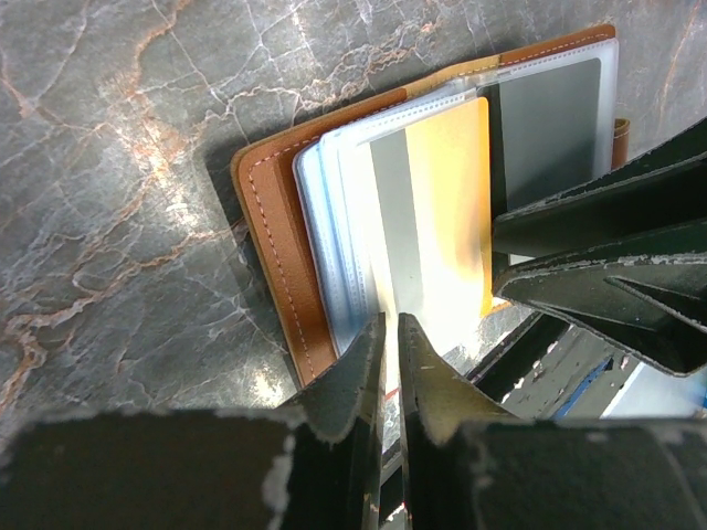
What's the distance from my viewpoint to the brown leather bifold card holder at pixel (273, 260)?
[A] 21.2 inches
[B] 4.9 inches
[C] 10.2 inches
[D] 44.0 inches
[B]

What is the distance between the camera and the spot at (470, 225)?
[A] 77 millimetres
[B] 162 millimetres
[B]

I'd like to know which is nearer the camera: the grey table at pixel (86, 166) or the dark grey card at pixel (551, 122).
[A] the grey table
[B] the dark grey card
[A]

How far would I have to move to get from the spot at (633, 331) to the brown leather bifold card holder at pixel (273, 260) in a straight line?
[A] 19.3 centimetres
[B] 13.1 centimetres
[B]

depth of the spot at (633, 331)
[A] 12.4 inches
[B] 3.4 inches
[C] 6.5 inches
[C]

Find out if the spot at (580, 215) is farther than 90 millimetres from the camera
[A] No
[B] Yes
[B]

